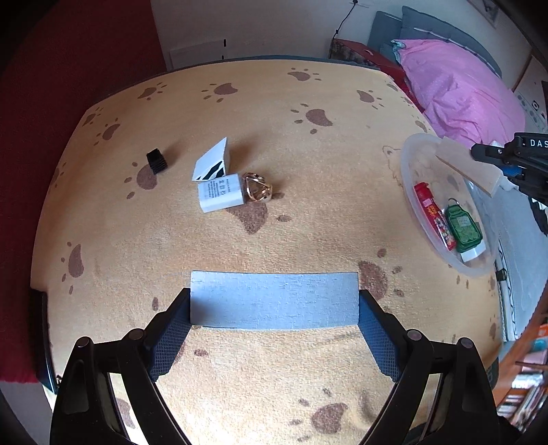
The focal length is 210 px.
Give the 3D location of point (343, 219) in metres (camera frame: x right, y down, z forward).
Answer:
(0.074, -0.013, 0.219)

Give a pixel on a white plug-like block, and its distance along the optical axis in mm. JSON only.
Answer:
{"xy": [221, 197], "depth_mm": 198}

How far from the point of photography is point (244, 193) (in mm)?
202

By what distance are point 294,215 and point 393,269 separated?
0.124 m

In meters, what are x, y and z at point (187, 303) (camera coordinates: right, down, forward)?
(-0.045, 0.037, 0.099)

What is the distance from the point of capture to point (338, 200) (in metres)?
0.227

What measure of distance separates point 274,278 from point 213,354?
12.2 centimetres

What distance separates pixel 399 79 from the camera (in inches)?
36.30

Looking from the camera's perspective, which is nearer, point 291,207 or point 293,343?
point 293,343

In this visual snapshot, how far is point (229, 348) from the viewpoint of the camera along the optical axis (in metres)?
0.169

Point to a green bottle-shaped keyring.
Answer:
(462, 226)

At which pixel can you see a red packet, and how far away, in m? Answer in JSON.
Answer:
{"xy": [433, 214], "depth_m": 0.197}

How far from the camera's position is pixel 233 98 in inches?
11.15

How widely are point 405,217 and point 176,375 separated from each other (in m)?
0.309

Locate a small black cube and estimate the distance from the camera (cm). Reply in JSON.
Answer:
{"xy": [157, 161], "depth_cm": 21.0}

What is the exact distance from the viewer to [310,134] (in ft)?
0.853

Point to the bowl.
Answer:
(411,151)

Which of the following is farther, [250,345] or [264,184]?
[264,184]

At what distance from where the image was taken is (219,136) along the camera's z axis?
0.251 m

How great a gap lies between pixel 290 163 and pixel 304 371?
0.223 metres

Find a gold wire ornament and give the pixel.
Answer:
(257, 188)

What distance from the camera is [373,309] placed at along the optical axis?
0.292ft

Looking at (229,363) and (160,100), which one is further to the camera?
(160,100)
